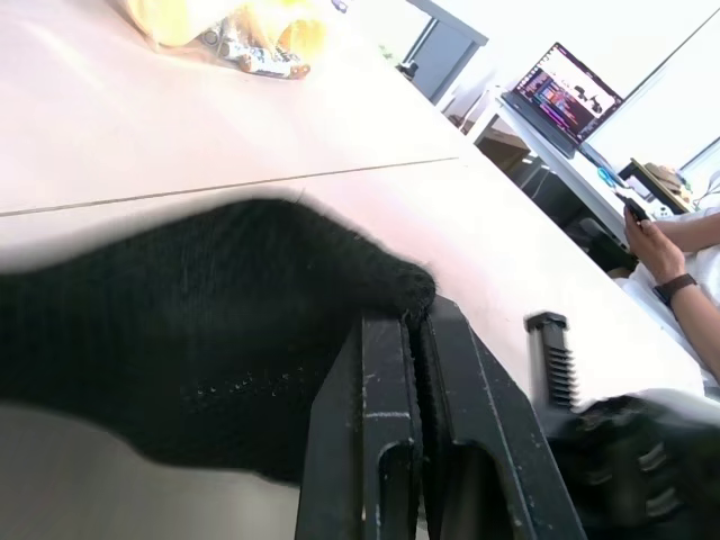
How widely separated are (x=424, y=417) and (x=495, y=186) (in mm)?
497

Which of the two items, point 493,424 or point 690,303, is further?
point 690,303

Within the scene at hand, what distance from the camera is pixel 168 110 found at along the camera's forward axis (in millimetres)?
249

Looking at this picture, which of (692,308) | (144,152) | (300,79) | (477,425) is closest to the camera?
(477,425)

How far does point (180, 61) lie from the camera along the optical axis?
0.291 metres

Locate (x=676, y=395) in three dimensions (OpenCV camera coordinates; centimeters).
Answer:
(8.9, 3.5, 12.3)

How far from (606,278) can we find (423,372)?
0.599 metres

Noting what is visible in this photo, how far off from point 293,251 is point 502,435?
58 millimetres

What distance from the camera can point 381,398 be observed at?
6.3 centimetres

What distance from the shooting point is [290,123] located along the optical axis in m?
0.322

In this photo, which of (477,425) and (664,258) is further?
(664,258)

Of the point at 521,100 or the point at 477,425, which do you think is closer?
the point at 477,425

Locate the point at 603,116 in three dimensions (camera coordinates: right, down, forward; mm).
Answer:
(714, -454, 1285)

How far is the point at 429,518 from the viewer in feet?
0.214

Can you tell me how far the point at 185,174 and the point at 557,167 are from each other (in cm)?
115.2

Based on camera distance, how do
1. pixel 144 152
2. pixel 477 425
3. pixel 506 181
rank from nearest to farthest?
pixel 477 425 → pixel 144 152 → pixel 506 181

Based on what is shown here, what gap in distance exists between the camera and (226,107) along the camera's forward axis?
28.7cm

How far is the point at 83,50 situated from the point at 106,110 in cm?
5.4

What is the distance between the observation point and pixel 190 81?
0.283m

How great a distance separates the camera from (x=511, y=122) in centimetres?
124.1

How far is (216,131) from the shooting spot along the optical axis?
0.864 ft

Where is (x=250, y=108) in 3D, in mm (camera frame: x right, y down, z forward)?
(-75, -112, 303)

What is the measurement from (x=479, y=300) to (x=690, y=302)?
809mm
